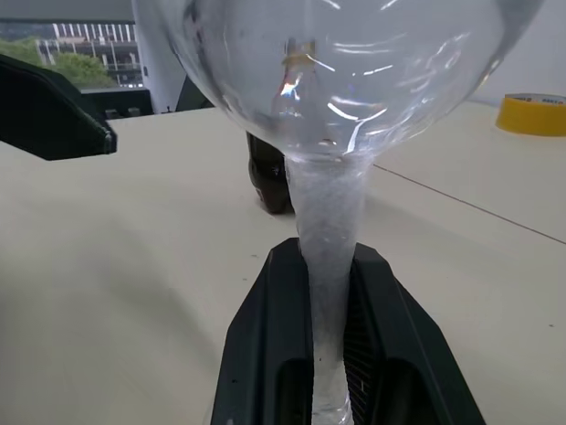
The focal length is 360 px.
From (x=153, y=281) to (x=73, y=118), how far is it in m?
0.125

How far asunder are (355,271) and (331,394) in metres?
0.035

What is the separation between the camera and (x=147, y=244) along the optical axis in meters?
0.249

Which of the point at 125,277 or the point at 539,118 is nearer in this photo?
the point at 125,277

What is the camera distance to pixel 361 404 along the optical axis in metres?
0.068

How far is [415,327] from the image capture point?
0.064m

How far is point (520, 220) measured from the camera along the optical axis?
0.901ft

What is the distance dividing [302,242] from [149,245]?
198mm

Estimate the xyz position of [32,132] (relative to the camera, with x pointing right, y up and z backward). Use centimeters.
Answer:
(-8.1, 2.6, -11.4)

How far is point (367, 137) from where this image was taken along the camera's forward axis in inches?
2.82

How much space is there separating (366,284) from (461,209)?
0.255 m

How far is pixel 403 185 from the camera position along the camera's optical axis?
34.0 centimetres

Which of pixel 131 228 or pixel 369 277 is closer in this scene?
pixel 369 277

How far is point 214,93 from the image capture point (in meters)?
0.078

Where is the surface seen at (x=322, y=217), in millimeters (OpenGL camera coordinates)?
(8, -1, -72)

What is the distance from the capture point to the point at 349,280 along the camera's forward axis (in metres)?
0.078

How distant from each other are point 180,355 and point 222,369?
114mm

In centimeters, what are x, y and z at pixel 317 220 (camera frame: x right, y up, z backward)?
(0.7, -0.2, -7.3)

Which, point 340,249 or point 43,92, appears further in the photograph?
point 43,92

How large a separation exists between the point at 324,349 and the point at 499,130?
22.69 inches

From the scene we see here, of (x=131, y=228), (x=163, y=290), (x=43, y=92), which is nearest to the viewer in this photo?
(x=43, y=92)

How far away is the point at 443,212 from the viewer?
11.28 inches

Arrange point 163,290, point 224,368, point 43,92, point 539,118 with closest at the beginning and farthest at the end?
1. point 224,368
2. point 43,92
3. point 163,290
4. point 539,118
